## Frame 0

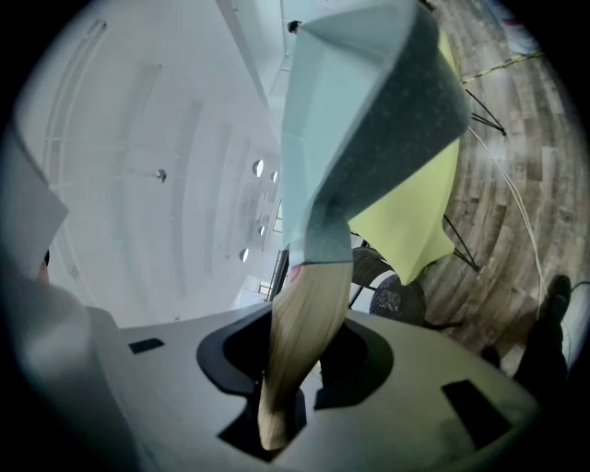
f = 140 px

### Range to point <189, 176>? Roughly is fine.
2.9 m

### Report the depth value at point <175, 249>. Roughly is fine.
3.1 m

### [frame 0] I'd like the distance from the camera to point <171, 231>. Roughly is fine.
2.8 m

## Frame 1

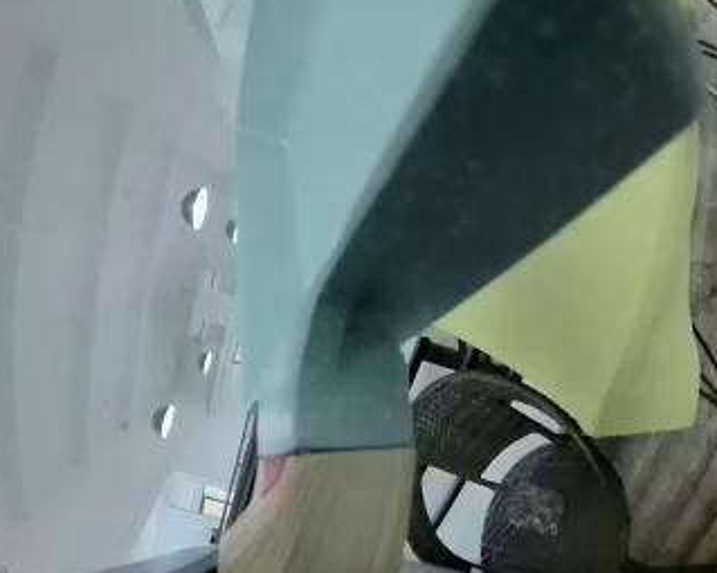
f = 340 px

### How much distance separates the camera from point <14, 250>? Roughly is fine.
2.4 m

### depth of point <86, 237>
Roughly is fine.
3.7 m

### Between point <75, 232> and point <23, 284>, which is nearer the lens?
point <23, 284>

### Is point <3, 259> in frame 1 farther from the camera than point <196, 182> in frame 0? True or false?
false

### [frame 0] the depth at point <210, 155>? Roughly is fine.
3.4 m

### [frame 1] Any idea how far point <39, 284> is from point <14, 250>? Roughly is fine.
0.6 m

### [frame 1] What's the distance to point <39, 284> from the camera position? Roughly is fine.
2.8 m

